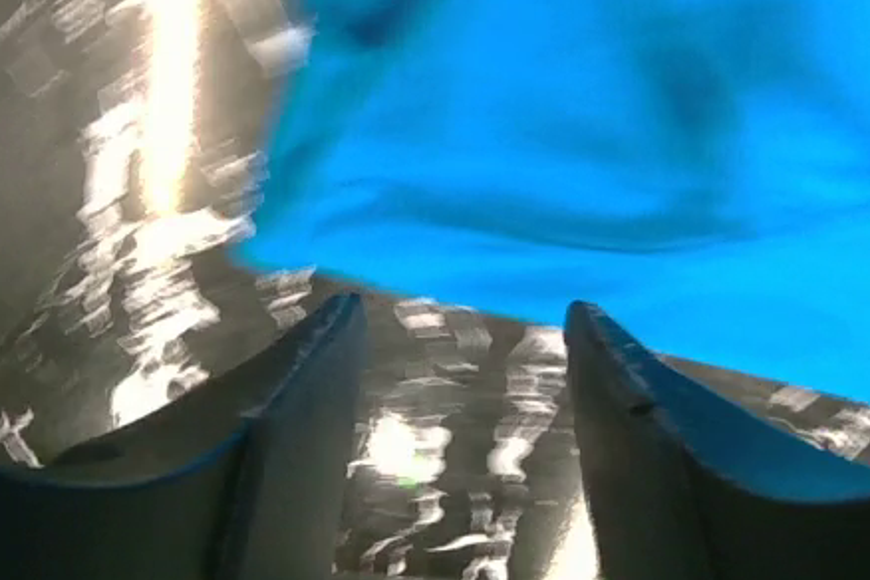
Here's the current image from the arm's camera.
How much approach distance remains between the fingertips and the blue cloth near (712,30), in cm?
Roughly 11.8cm.

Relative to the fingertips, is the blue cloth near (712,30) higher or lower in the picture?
Higher.

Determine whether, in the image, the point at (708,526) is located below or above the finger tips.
Below.

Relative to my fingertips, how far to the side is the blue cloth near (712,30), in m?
0.075m to the right.

